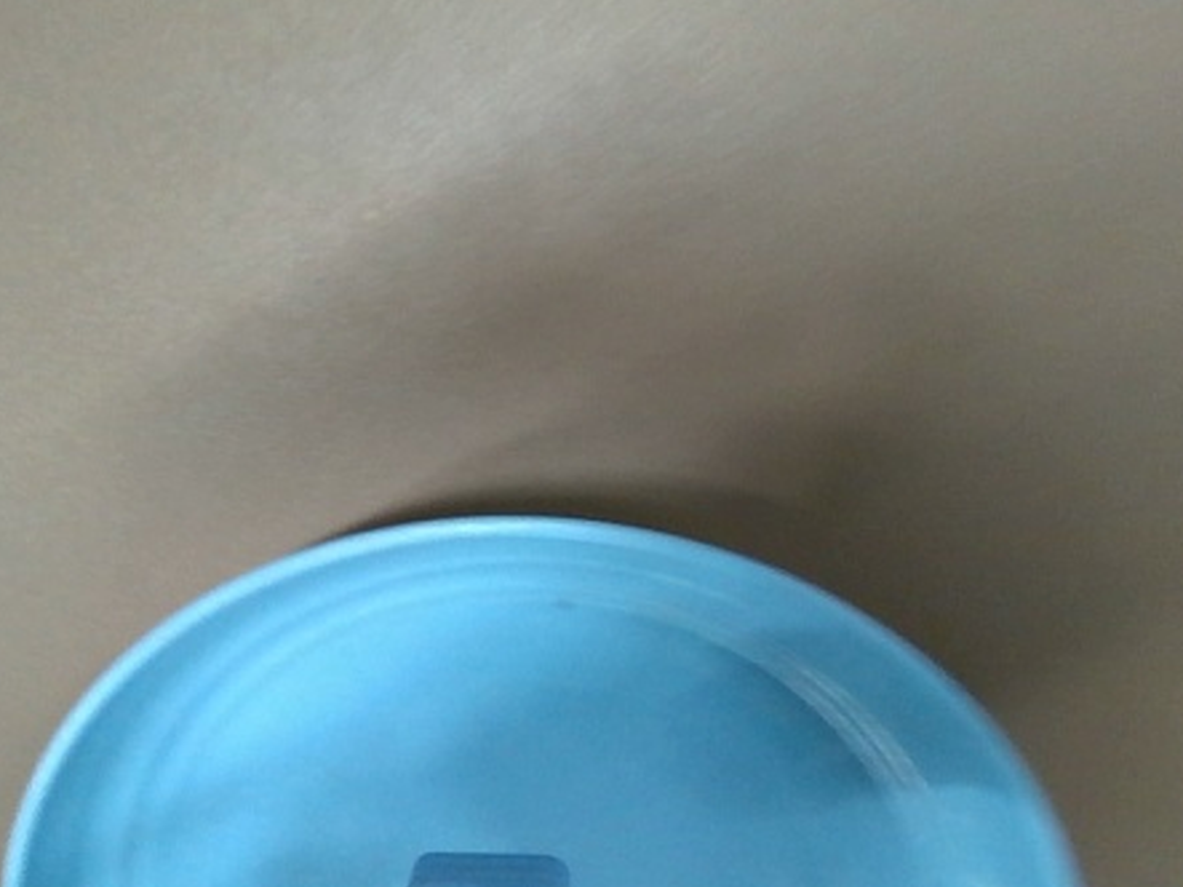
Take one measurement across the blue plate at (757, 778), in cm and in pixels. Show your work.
True span ≈ 17.6 cm
Edges: (36, 779), (1078, 878)
Span in the image = √((1078 - 36)² + (878 - 779)²) = 1047 px
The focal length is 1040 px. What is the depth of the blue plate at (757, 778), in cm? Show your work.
Depth = focal length × true span / span in the image = 1040 × 17.6 / 1047 = 17.5 cm
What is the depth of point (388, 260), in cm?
16.9
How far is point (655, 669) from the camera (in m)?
0.184
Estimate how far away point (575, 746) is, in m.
0.192
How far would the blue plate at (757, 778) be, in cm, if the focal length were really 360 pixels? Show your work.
Depth = focal length × true span / span in the image = 360 × 17.6 / 1047 = 6.1 cm
